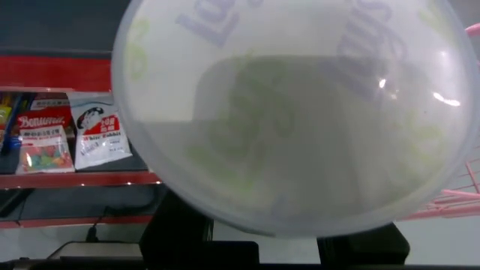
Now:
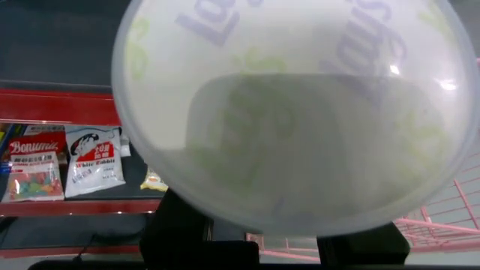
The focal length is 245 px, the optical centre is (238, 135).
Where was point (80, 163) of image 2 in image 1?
[87, 137]
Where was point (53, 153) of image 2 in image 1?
[60, 127]
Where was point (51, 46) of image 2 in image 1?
[47, 11]
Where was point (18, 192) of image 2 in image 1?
[30, 164]
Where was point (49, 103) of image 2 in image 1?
[50, 69]
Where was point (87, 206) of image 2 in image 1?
[97, 178]
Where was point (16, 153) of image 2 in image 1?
[24, 127]
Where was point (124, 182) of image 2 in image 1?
[130, 154]
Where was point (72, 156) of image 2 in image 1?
[79, 129]
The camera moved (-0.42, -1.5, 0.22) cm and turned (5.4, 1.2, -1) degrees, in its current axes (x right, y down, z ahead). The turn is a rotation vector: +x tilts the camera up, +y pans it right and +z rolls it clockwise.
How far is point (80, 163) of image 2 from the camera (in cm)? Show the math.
In image 1: (87, 137)
Lens distortion: small
With the camera's turn undone = (87, 137) rotated by (-5.4, -1.2, 1) degrees = (79, 158)
Parallax in y = 158 − 163 = -5 px, too small to triangulate
Depth by eye ≈ 61.3 cm
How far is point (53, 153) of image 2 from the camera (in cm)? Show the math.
In image 1: (60, 127)
Lens distortion: small
With the camera's turn undone = (60, 127) rotated by (-5.4, -1.2, 1) degrees = (52, 147)
Parallax in y = 147 − 153 = -6 px, too small to triangulate
Depth by eye ≈ 60.3 cm
